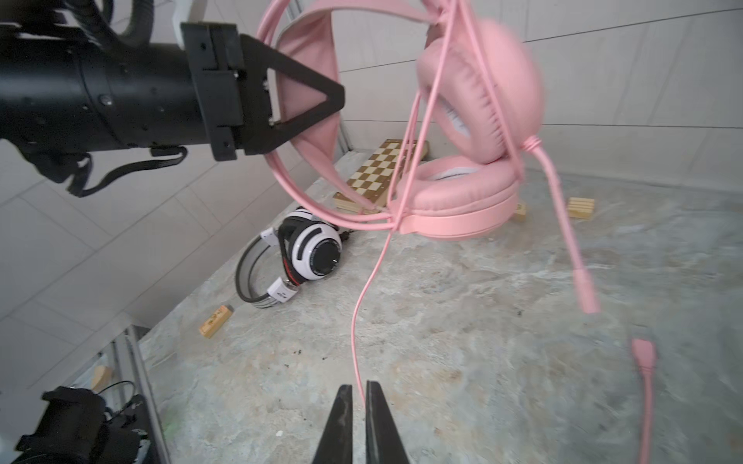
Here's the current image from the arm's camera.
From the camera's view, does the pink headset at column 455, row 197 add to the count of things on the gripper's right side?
yes
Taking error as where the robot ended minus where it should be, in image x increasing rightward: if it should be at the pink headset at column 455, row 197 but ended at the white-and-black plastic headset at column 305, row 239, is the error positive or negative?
negative
